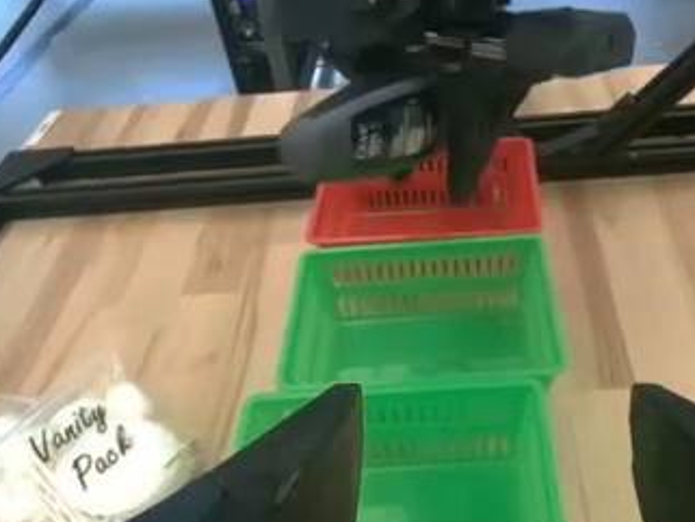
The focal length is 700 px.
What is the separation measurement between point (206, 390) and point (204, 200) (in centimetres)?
21.0

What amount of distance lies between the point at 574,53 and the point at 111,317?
0.385 metres

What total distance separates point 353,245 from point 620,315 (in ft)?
0.589

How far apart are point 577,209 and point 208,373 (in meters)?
0.297

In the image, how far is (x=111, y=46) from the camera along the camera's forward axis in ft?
10.401

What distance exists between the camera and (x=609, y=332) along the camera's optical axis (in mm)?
431

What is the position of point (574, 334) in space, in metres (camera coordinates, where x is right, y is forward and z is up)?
(0.146, 0.435, -0.047)

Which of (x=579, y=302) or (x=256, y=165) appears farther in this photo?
(x=256, y=165)

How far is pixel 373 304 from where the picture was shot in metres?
0.465

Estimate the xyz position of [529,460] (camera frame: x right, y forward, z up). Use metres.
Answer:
(0.091, 0.340, -0.100)

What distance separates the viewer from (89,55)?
3.120 meters

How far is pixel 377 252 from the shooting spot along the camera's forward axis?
445 millimetres

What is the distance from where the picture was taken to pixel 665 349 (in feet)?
1.351

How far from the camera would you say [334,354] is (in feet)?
1.487

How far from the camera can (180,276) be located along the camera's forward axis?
0.549 m

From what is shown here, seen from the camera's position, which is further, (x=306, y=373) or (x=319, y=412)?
(x=306, y=373)
